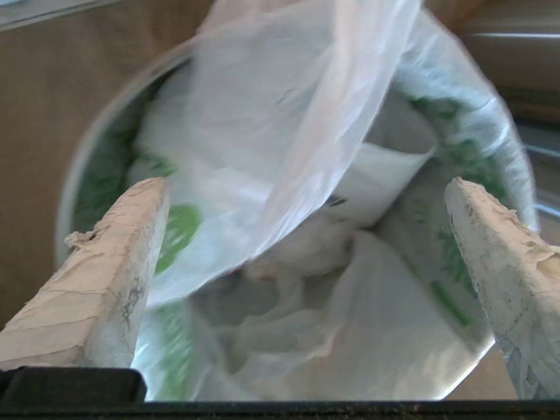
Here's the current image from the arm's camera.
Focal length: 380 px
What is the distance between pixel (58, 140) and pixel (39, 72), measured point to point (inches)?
I'd say 3 inches.

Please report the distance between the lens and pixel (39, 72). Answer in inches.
It's about 15 inches away.

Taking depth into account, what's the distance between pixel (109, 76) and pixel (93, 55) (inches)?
My estimate is 1 inch.

